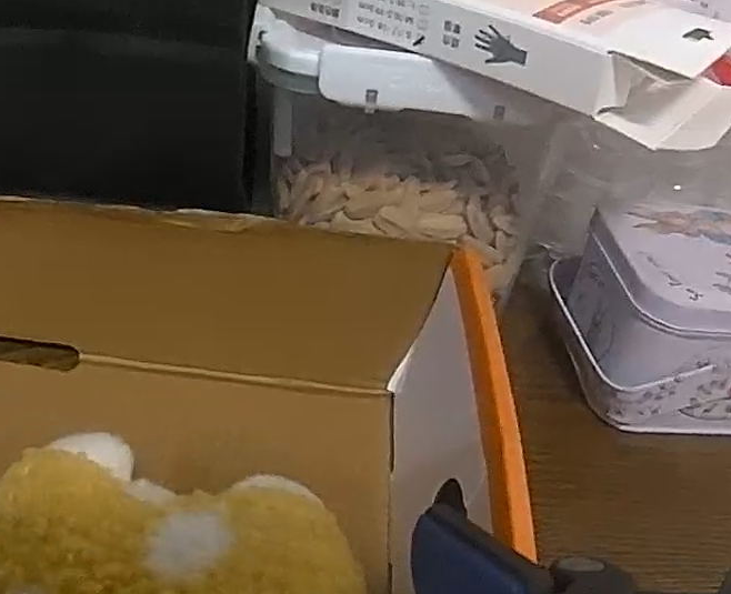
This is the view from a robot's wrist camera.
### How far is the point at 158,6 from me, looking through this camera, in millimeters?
232 mm from the camera.

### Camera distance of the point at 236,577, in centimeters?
I'd estimate 16.8 cm.

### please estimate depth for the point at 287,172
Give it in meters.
Approximately 0.287 m.

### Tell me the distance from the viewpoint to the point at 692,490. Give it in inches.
11.5 in or so.

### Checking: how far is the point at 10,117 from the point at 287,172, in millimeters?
97 mm

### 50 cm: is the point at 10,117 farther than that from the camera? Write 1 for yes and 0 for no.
0

